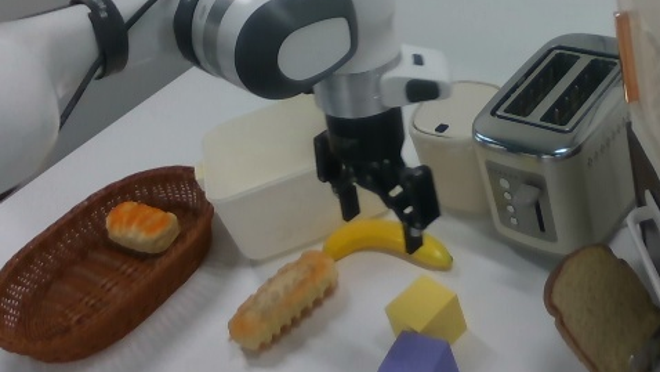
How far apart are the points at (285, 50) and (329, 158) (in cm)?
24.9
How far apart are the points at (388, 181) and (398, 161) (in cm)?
2.3
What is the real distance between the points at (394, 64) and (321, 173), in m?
0.192
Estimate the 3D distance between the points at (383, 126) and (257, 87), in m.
0.154
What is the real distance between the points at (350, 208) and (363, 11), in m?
0.273
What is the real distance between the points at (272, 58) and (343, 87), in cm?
10.9
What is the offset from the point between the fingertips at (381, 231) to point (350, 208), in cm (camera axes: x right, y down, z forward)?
-3.5, -2.2, 1.7
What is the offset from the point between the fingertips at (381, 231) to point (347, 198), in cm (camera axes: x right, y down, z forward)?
-3.8, -3.4, 0.9
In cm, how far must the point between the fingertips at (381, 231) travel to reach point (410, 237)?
5.5
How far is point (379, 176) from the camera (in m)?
0.821
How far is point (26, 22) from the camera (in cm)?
61.1
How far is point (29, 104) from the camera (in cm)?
52.6
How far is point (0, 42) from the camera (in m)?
0.542
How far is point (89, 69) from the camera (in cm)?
66.5
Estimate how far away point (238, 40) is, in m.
0.646
